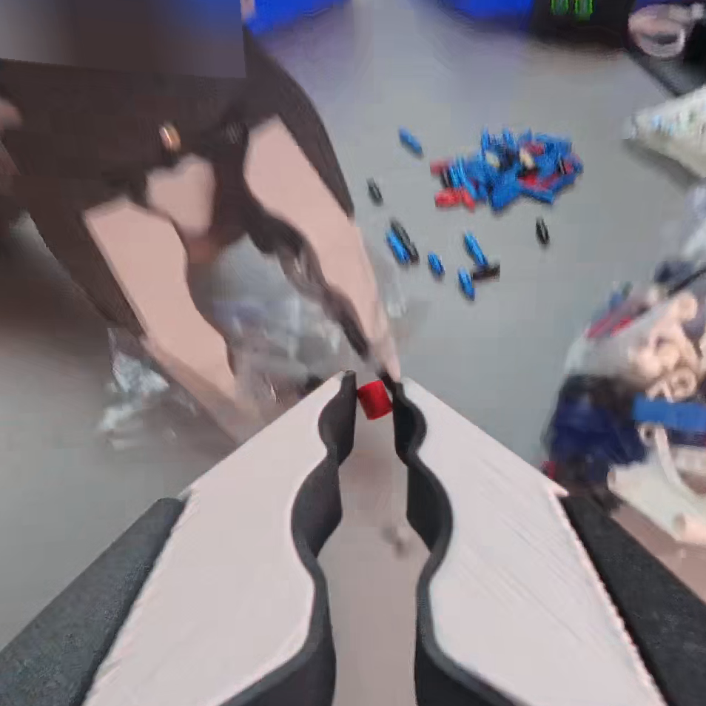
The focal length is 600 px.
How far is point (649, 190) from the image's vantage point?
370 mm

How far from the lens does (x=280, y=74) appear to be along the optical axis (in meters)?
0.226

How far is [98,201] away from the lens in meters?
0.204

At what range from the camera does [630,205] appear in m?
0.360

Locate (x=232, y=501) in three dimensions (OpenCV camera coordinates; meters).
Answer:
(-0.019, 0.024, 0.093)

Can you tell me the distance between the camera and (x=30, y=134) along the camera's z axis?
0.656 ft

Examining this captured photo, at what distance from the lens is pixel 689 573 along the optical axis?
15.3 cm

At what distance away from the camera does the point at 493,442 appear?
0.106 m

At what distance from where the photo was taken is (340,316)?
0.756 feet

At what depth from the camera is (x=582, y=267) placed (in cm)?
32.4
